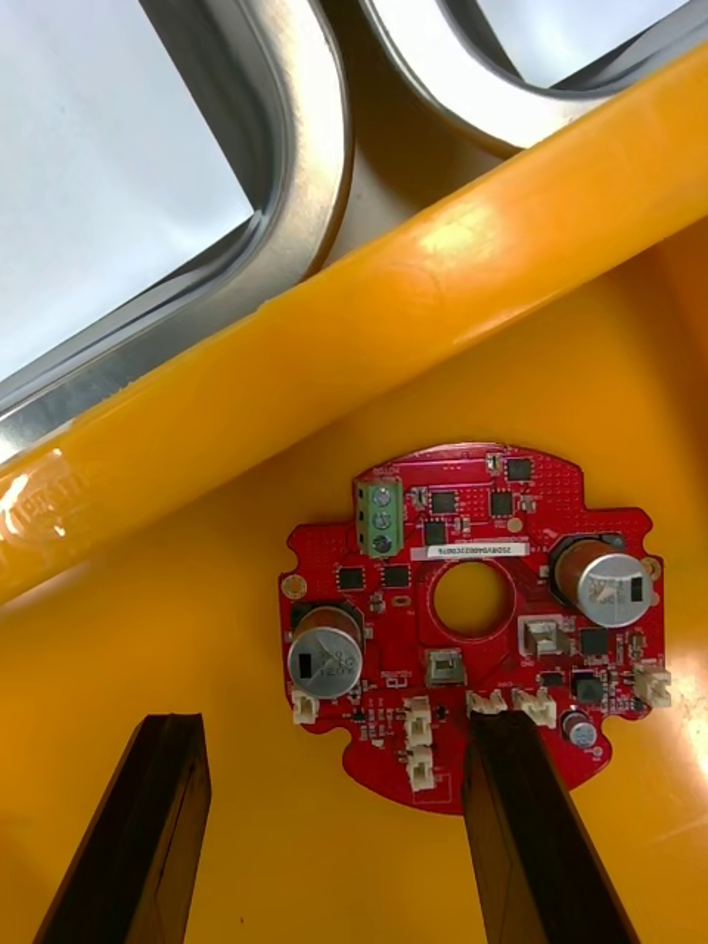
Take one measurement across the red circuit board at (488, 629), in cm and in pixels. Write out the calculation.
True span: about 9.1 cm
Opposite edges: (282, 629), (663, 629)
Apparent span = 663 - 282 = 381 px
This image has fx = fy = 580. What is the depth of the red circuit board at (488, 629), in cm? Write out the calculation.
Distance from the camera = focal length * true span / apparent span = 580 * 9.1 / 381 = 13.9 cm
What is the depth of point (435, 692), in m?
0.14
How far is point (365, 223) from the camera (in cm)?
12.8
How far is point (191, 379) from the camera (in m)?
0.07
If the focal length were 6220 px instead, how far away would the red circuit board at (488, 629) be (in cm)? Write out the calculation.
Distance from the camera = focal length * true span / apparent span = 6220 * 9.1 / 381 = 148.6 cm
